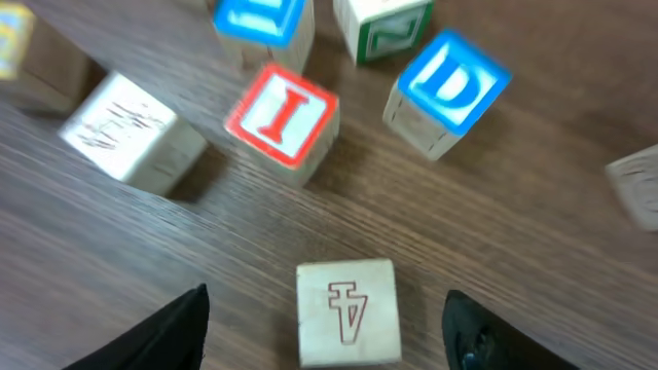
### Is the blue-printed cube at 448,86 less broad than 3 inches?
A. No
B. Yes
B

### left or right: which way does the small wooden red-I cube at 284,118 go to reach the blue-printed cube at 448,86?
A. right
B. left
A

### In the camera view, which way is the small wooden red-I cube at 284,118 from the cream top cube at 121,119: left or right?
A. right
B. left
A

